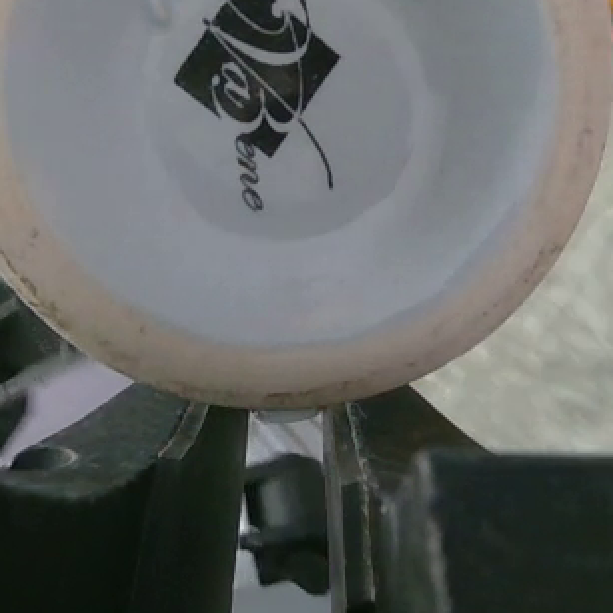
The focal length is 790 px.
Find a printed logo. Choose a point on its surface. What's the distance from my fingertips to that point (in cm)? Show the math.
Where the fingertips would meet: at (286, 315), depth ≈ 14.9 cm
Printed logo: at (256, 66), depth ≈ 9.3 cm
Forward = object depth − fingertip depth = 9.3 − 14.9 = -5.6 cm
Right of the fingertips ≈ -0.2 cm
Down from the fingertips ≈ -3.6 cm
Distance = √(forward² + right² + down²) = √((-5.6)² + (-0.2)² + (-3.6)²) = 6.7 cm
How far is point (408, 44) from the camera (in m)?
0.10
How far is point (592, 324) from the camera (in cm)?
54.9
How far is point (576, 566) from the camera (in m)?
0.03
